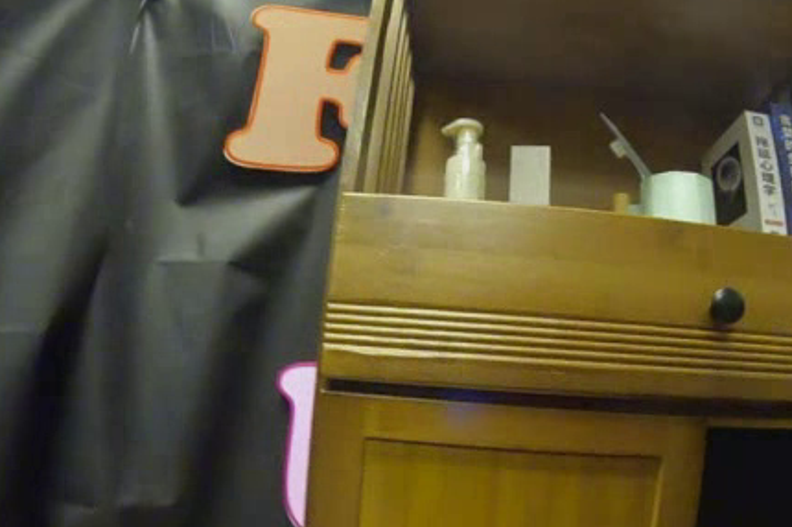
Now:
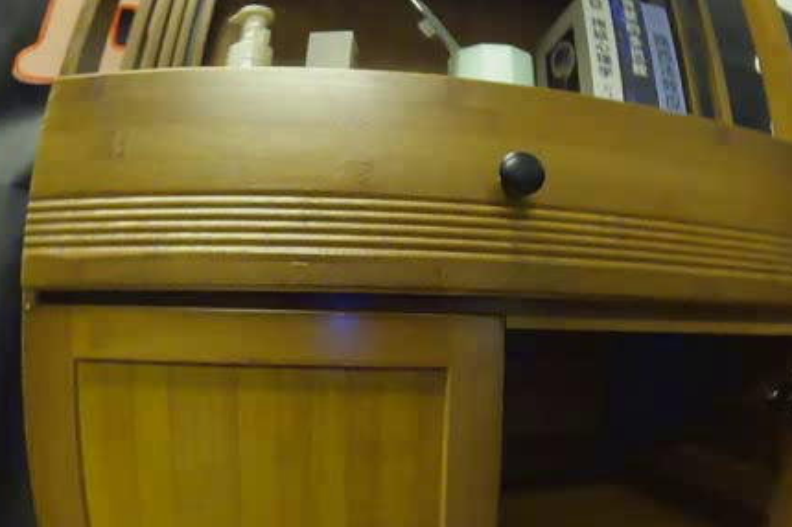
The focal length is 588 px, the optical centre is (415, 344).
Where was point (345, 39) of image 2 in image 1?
[542, 154]
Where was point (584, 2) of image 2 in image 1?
[748, 121]
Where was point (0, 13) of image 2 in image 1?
[207, 92]
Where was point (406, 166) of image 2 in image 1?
[636, 297]
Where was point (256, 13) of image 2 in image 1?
[468, 127]
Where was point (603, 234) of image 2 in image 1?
[782, 352]
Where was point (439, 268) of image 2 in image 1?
[663, 379]
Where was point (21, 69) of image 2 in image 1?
[232, 151]
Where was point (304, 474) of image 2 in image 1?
out of view
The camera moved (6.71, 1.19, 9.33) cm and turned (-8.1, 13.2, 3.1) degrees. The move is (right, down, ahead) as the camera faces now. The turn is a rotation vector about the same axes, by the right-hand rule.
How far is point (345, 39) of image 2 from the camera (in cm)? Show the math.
In image 1: (542, 154)
Lens distortion: too large to triangulate
Estimated depth ≈ 60.1 cm
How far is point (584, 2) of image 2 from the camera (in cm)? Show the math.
In image 1: (748, 121)
Lens distortion: too large to triangulate
Estimated depth ≈ 55.6 cm
